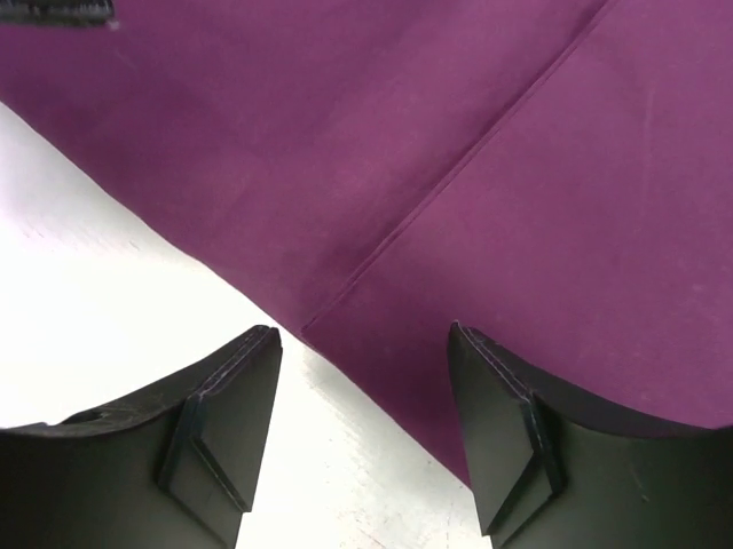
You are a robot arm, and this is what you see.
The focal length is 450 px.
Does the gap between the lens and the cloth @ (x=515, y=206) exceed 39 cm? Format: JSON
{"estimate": false}
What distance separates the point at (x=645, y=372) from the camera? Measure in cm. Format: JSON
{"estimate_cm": 16.0}
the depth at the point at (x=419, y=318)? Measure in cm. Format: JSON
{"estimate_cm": 17.0}
